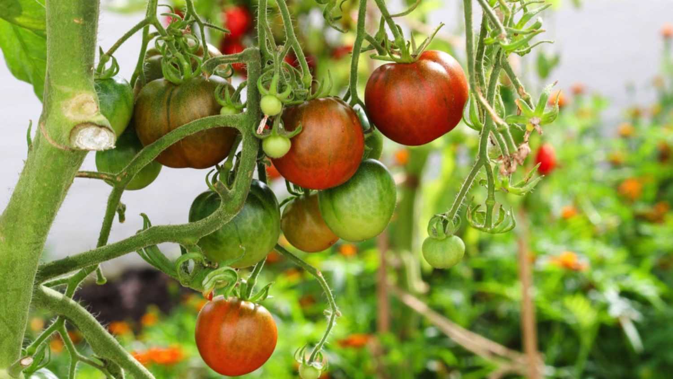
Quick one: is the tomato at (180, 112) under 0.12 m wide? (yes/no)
yes
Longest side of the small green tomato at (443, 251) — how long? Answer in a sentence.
It's 0.022 m long.
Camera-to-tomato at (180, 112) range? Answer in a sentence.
That's 0.617 m.
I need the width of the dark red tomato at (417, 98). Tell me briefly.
The dark red tomato at (417, 98): about 0.056 m.
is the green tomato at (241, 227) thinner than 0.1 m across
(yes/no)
yes
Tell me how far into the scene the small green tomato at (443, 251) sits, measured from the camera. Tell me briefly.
0.622 m from the camera.
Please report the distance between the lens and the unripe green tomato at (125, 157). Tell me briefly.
Approximately 0.652 m.
